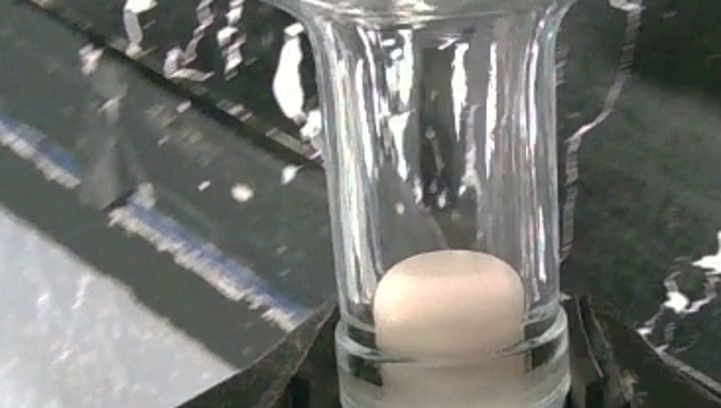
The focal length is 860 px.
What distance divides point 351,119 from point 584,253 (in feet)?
0.459

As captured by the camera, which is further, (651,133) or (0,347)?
(0,347)

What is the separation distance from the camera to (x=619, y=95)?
0.659 ft

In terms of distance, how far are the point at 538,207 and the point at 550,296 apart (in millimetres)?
12

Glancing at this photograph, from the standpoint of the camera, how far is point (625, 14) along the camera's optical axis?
0.623ft

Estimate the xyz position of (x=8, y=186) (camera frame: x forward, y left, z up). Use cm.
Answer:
(41.9, 15.6, 0.8)

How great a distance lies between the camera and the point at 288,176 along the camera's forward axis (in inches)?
11.56

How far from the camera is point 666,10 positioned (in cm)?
18.3

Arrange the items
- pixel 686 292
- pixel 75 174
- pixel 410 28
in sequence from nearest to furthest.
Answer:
pixel 410 28, pixel 686 292, pixel 75 174

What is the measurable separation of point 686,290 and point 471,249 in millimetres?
129

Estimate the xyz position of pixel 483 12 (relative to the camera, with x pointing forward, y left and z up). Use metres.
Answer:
(0.096, -0.014, 0.022)

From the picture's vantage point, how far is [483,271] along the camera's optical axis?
0.109 m

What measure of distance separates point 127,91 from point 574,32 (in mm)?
183

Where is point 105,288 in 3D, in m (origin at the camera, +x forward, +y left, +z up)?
(0.415, 0.113, -0.039)

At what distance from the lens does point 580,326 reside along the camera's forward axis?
0.121 m

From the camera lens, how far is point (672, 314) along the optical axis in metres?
0.222

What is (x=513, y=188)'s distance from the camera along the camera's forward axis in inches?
4.25

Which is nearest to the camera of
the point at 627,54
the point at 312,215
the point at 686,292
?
the point at 627,54

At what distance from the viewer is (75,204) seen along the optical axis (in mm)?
391

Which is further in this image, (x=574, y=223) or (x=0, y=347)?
(x=0, y=347)

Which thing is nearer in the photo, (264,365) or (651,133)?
(264,365)

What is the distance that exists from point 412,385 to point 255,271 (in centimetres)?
22.9

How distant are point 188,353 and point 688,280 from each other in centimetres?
24.8
